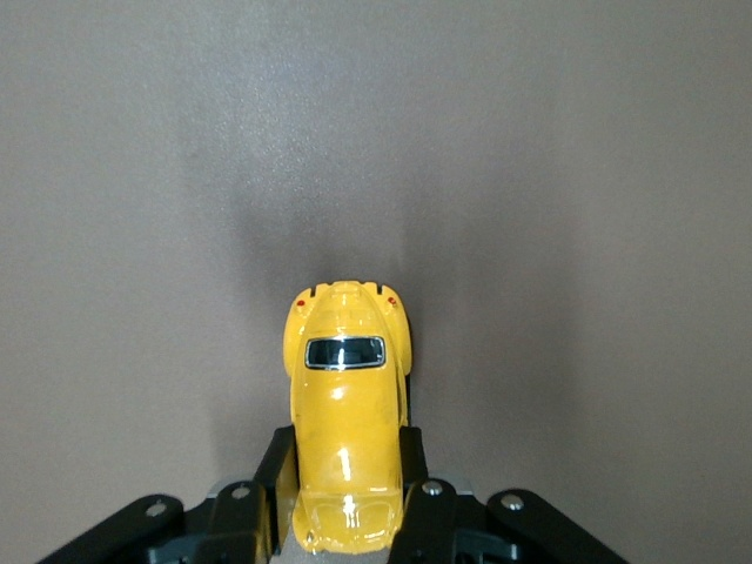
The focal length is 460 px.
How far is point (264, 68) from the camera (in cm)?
16.6
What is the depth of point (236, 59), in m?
0.17
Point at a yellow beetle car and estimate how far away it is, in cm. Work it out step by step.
Position in the image: (348, 353)
Edges: (291, 417), (407, 417)
Apparent span = 407 − 291 = 116 px
Real span ≈ 3.9 cm
Distance = focal length × real span ÷ apparent span = 460 × 3.9 ÷ 116 = 15.5 cm
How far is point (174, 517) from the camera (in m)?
0.11
